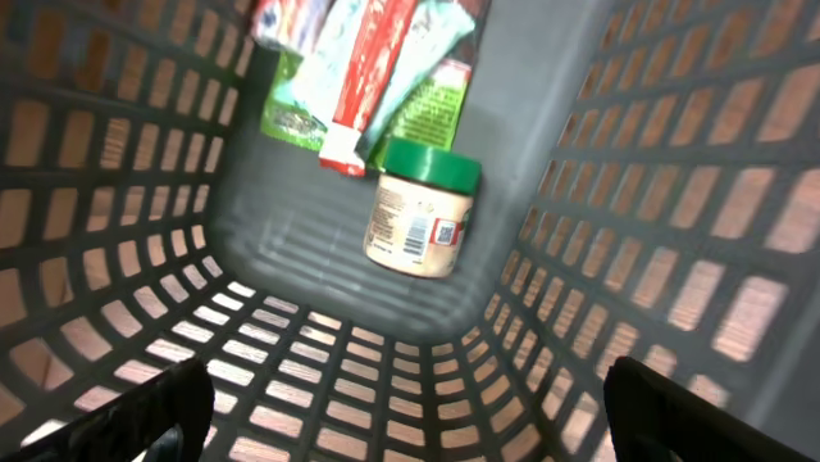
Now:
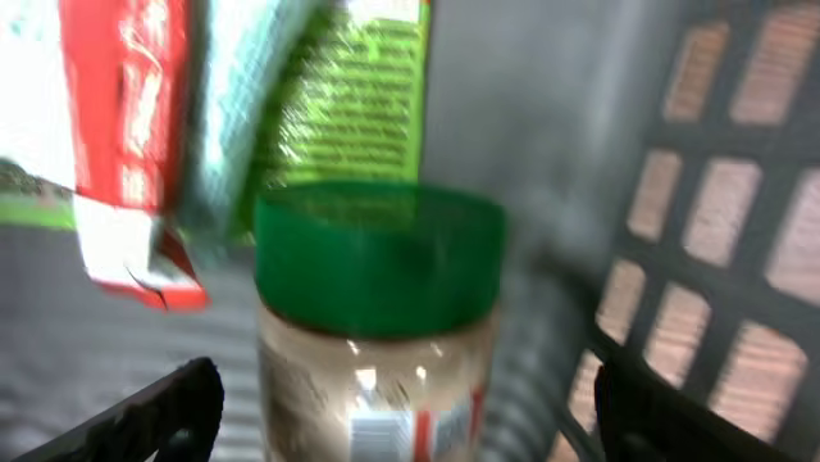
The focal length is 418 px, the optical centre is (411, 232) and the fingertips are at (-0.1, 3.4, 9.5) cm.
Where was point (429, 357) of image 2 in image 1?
[444, 197]
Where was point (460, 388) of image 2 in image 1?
[453, 215]
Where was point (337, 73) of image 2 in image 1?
[426, 102]
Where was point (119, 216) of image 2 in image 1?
[349, 131]
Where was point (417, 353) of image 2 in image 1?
[440, 194]
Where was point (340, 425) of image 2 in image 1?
[408, 217]
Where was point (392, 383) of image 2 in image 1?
[430, 204]
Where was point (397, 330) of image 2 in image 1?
[436, 183]
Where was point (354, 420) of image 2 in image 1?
[413, 216]
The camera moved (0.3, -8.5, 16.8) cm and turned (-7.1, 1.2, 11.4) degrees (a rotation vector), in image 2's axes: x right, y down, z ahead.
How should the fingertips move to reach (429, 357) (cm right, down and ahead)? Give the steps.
Same point in image 1: (444, 197)
Lens distortion: small
Corrected for the turn = (444, 197) rotated by (7.1, -1.2, -11.4) degrees = (423, 139)
Parallax in y = 139 - 357 = -218 px
Pixels from centre = 139 - 232 = -93 px
Depth = (focal length * move down - pixels from centre * move ahead) / parallax = (418 * (-8.5) - (-93) * 16.8) / (-218) = (-3553 - (-1562.4)) / (-218) = -1990.6 / (-218) = 9.1 cm
Right of the camera = (x - centre x) * depth / focal length = (429 - 411) * 9.1 / 418 = 0.4 cm
Down from the camera = (y - centre y) * depth / focal length = (357 - 232) * 9.1 / 418 = 2.7 cm
Offset = (right, down, depth) - fingertips = (0.4, 2.7, 9.1) - (-0.1, 3.4, 9.5) = (0.5, -0.7, -0.4) cm
If I closed now, would that point be between the fingertips? yes
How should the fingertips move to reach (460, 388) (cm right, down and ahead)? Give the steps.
Same point in image 1: (453, 215)
Lens distortion: small
Corrected for the turn = (453, 215) rotated by (7.1, -1.2, -11.4) degrees = (435, 156)
Parallax in y = 156 - 388 = -232 px
Pixels from centre = 156 - 232 = -76 px
Depth = (focal length * move down - pixels from centre * move ahead) / parallax = (418 * (-8.5) - (-76) * 16.8) / (-232) = (-3553 - (-1276.8)) / (-232) = -2276.2 / (-232) = 9.8 cm
Right of the camera = (x - centre x) * depth / focal length = (460 - 411) * 9.8 / 418 = 1.1 cm
Down from the camera = (y - centre y) * depth / focal length = (388 - 232) * 9.8 / 418 = 3.7 cm
Offset = (right, down, depth) - fingertips = (1.1, 3.7, 9.8) - (-0.1, 3.4, 9.5) = (1.2, 0.3, 0.3) cm
If I closed now, would that point be between the fingertips? yes
